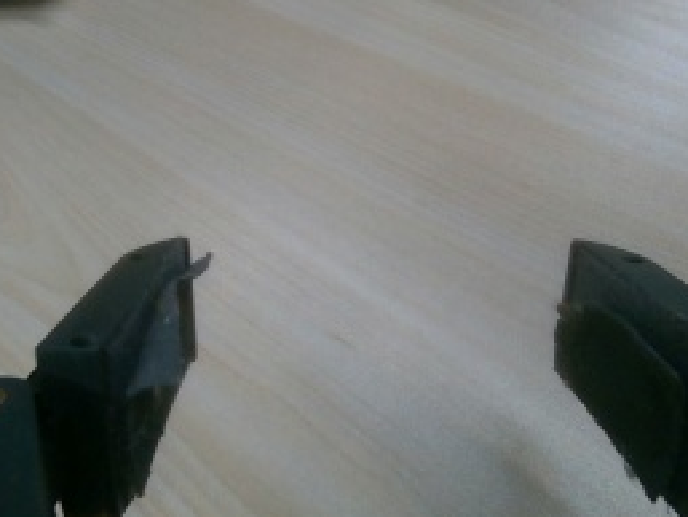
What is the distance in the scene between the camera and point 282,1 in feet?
0.769

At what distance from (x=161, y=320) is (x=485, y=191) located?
0.382 feet

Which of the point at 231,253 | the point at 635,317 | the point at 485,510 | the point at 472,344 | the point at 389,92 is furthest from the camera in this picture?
the point at 389,92

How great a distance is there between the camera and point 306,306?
158mm

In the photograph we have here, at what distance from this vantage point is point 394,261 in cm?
16.3

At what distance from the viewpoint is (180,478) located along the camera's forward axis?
0.452 ft

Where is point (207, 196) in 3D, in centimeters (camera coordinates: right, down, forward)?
(-4.3, -2.0, 18.3)

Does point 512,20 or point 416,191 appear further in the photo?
point 512,20

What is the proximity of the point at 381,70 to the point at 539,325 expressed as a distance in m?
0.107

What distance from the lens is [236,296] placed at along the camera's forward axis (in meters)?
0.163

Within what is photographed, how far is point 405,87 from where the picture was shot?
199 millimetres

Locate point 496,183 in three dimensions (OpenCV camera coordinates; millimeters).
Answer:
(45, -22, 174)

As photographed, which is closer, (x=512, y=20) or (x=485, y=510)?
(x=485, y=510)

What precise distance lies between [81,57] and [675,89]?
218 millimetres

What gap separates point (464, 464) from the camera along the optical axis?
134mm

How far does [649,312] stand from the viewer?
7.9cm

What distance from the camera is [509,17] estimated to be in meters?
0.213

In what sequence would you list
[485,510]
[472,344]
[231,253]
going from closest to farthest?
1. [485,510]
2. [472,344]
3. [231,253]

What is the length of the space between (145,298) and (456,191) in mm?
117

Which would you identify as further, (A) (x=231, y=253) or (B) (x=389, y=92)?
(B) (x=389, y=92)

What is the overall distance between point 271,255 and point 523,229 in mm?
72

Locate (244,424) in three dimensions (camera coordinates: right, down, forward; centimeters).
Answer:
(-2.4, 4.0, 14.3)

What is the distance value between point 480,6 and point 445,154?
7.5 cm
